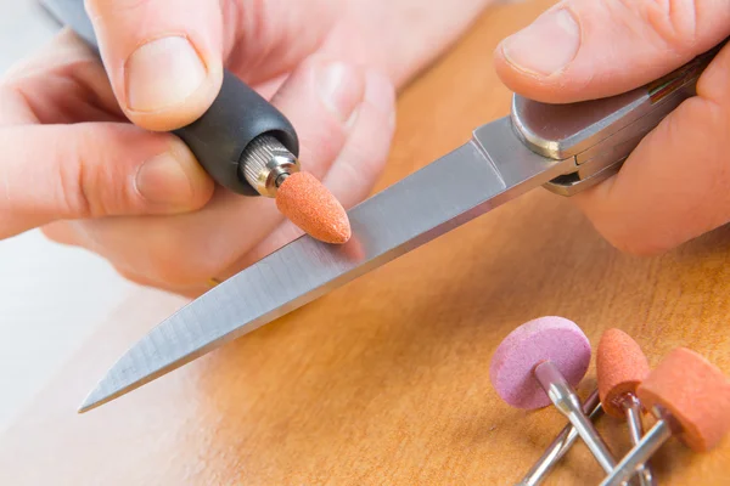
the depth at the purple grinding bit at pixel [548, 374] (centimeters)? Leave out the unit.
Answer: 19.0
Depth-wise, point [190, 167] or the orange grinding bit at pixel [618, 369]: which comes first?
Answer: orange grinding bit at pixel [618, 369]
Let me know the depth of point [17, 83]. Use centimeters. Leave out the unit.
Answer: 25.2
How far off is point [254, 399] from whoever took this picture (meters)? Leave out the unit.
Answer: 0.229
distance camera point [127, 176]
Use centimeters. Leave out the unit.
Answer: 22.8
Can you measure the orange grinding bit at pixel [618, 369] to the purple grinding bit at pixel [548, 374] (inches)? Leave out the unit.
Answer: 0.5
